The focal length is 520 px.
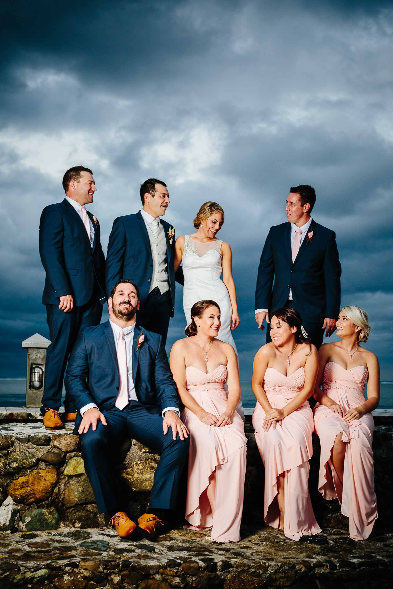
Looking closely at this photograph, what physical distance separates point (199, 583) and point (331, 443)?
1.40 meters

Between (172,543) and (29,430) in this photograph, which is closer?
(172,543)

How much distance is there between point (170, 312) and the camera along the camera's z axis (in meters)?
4.91

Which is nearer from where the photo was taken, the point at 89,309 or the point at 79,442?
the point at 79,442

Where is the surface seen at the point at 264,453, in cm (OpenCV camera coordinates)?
(51, 120, 389)

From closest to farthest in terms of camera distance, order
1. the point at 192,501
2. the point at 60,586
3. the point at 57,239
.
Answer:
the point at 60,586, the point at 192,501, the point at 57,239

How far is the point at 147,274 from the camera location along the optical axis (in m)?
4.69

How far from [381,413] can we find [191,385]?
8.73ft

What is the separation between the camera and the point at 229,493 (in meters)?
3.63

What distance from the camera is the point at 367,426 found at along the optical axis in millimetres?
4023

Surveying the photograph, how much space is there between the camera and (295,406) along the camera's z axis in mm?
4051

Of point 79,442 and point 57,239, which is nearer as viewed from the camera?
point 79,442

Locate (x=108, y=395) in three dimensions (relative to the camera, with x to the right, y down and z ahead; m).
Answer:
(-0.65, 0.75, 3.82)

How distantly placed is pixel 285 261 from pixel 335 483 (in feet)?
6.46

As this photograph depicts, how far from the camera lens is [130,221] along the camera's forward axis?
4.82m

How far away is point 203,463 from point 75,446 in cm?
97

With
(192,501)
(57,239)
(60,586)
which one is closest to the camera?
(60,586)

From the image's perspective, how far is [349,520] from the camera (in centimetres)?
385

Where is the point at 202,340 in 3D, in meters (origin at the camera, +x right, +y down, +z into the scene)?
(0.05, 0.38, 4.24)

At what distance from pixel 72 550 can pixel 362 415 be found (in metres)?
2.38

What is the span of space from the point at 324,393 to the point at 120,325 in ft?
5.86

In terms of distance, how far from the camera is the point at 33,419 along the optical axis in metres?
4.72

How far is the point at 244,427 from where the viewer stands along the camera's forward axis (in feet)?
13.7
